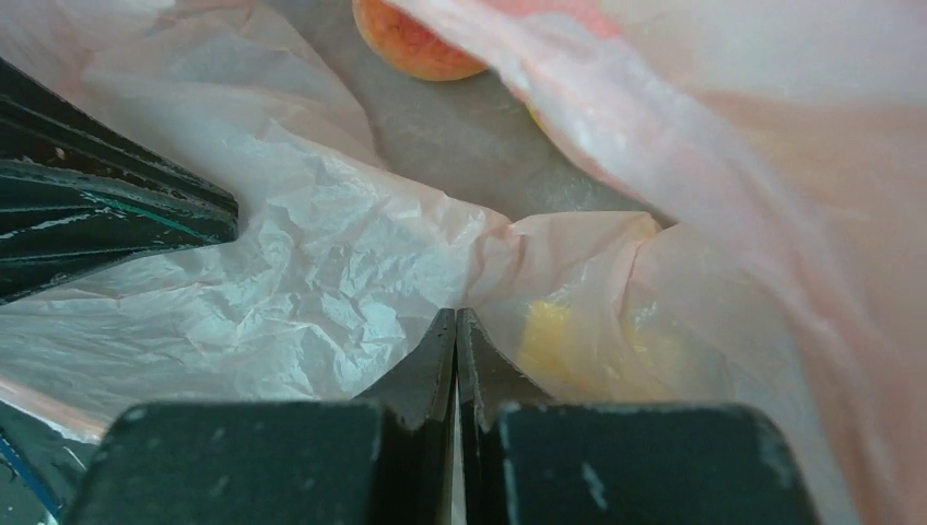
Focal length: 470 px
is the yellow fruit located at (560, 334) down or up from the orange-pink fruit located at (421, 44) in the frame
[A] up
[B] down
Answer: [B]
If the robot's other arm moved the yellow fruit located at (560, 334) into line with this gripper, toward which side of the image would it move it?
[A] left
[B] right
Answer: [A]
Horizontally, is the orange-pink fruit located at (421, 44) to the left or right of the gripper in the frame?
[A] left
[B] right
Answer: [A]
